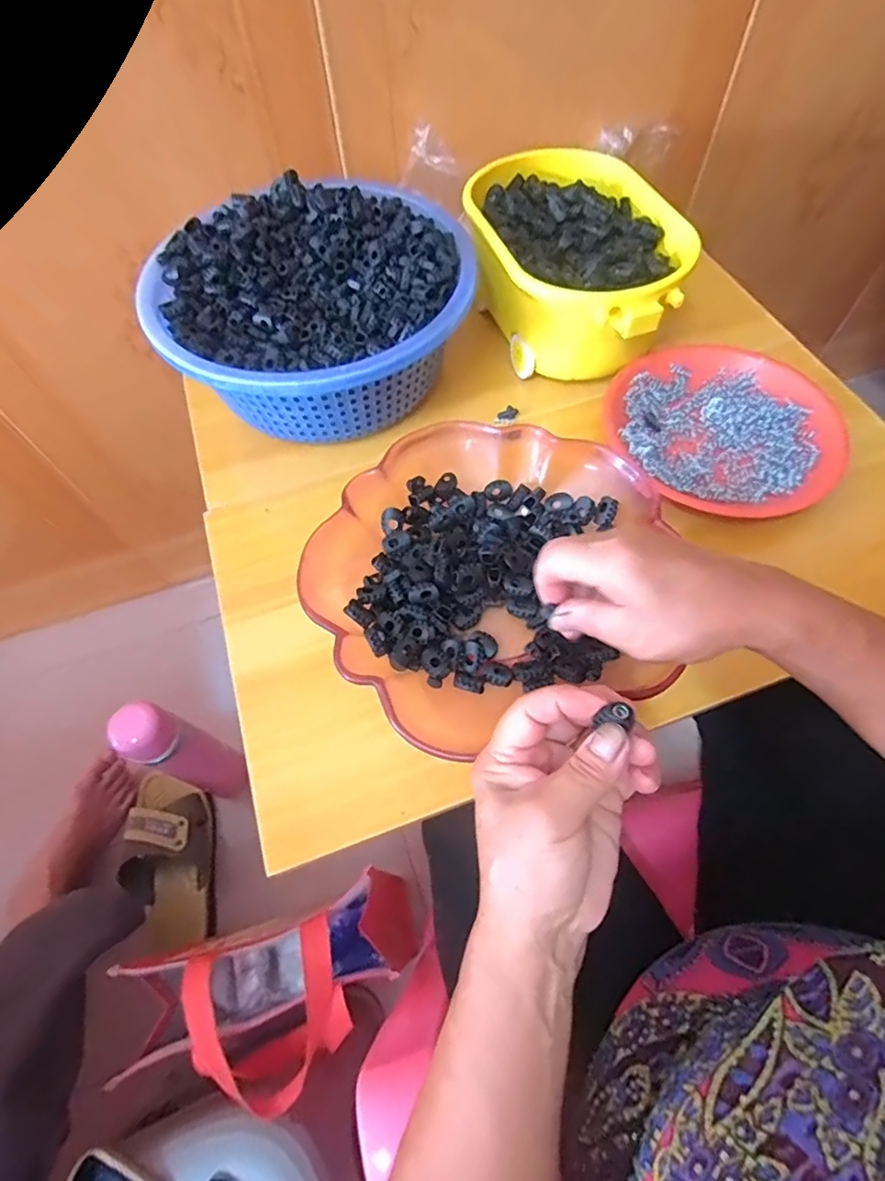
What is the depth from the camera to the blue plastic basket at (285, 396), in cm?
50.4
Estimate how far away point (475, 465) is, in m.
0.366
